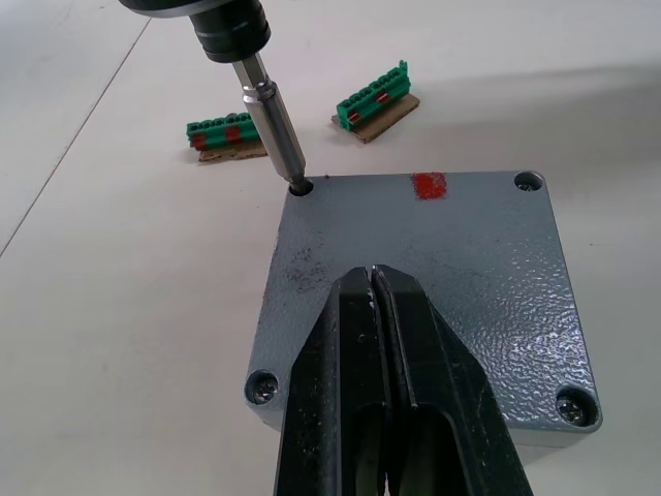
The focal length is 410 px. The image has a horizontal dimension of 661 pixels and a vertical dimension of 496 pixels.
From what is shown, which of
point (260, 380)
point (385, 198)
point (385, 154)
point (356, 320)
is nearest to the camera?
point (356, 320)

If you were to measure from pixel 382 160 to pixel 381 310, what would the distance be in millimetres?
133

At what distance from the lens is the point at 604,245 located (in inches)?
6.41

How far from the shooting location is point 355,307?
0.083 meters

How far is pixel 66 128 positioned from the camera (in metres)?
0.264

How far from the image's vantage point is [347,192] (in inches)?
4.85

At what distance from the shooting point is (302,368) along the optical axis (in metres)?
0.067

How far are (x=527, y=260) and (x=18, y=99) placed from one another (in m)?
0.358

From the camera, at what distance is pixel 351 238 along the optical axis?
11.4 cm

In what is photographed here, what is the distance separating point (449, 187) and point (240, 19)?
0.237 ft

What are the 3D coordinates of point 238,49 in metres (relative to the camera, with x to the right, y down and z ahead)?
(-0.020, -0.043, 0.086)

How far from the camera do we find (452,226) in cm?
11.3

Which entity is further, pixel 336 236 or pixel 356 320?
pixel 336 236

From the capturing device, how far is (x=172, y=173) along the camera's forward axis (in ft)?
0.735

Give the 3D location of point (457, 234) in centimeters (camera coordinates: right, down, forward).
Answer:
(3.4, -0.4, 11.1)

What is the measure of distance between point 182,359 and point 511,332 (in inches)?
4.90

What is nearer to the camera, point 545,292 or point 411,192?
point 545,292

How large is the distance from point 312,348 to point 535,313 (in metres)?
0.057

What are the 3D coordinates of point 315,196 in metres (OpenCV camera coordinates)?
(-0.005, -0.016, 0.124)

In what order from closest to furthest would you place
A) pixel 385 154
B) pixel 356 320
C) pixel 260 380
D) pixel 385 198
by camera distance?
pixel 356 320 < pixel 260 380 < pixel 385 198 < pixel 385 154

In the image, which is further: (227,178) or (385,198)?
(227,178)

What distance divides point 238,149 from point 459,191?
0.143 metres

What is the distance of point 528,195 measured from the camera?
11.6 centimetres
